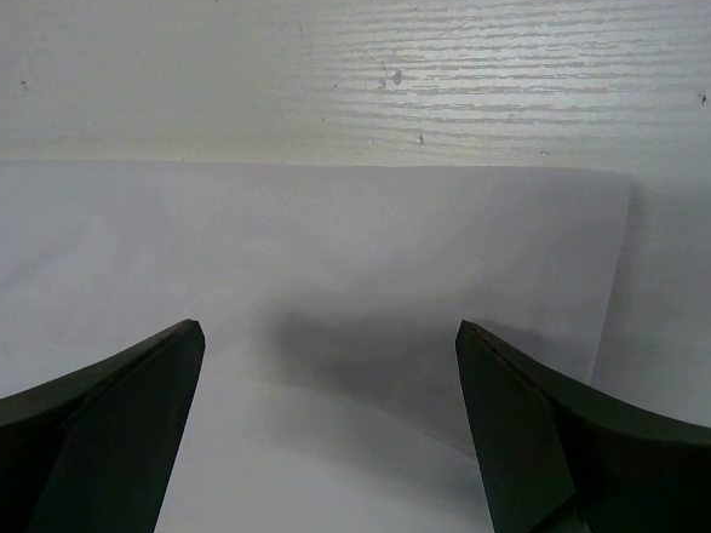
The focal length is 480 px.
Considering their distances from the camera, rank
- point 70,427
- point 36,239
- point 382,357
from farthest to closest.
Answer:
point 36,239, point 382,357, point 70,427

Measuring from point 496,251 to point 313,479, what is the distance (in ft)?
0.434

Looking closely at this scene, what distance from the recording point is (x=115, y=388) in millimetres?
93

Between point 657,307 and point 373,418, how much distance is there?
11.1 centimetres

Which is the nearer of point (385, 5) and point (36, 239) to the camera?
point (385, 5)

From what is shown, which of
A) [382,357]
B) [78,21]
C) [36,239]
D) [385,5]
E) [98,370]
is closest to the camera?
[98,370]

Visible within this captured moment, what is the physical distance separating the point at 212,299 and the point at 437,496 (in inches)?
5.04

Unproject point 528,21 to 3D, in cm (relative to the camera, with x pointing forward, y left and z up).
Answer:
(14.6, -5.3, 7.5)

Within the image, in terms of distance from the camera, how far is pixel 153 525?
0.112 metres

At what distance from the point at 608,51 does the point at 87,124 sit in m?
0.213

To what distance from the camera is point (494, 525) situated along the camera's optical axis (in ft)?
0.374

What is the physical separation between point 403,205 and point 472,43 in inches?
2.23

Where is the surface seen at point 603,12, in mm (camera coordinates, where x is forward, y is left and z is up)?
(139, -72, 74)

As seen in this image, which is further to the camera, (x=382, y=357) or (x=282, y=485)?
(x=282, y=485)

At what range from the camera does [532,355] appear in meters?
0.166

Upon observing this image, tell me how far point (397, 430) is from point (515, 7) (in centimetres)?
15.6

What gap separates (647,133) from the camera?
14.1 cm

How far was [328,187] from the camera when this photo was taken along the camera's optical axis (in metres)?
0.182

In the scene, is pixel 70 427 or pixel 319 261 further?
pixel 319 261

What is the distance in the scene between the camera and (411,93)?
0.536ft

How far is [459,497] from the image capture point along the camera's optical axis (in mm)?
188

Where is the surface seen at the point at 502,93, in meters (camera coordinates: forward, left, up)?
(0.153, -0.047, 0.055)

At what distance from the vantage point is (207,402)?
0.746ft
